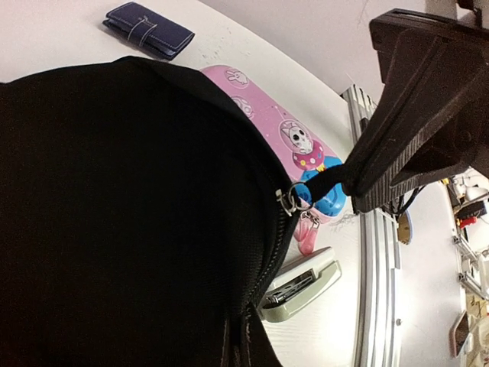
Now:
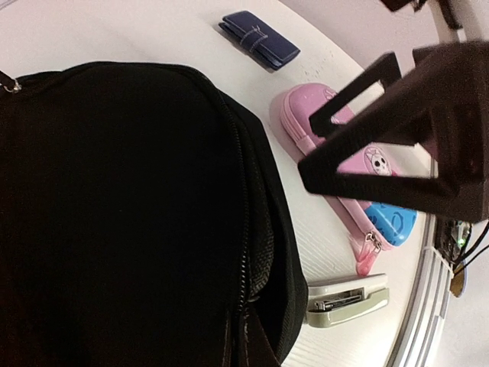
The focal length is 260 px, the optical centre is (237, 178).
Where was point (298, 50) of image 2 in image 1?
[192, 34]
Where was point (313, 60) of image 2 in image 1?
[210, 40]
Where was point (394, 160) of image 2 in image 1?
[315, 128]
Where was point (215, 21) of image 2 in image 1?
[98, 20]
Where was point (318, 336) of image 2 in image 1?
[281, 327]
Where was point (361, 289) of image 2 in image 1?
[310, 270]
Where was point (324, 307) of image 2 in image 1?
[277, 300]
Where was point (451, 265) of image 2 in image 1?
[393, 216]
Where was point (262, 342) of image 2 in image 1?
on the gripper
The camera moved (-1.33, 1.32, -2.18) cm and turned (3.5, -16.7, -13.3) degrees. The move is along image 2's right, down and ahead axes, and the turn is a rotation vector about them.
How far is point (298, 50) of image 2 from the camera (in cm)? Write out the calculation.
In image 1: (192, 34)
Lens distortion: too large to triangulate
Depth by eye ≈ 33.6 cm
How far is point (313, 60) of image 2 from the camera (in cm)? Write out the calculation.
In image 1: (210, 40)
Lens distortion: too large to triangulate
Depth by eye ≈ 37.2 cm
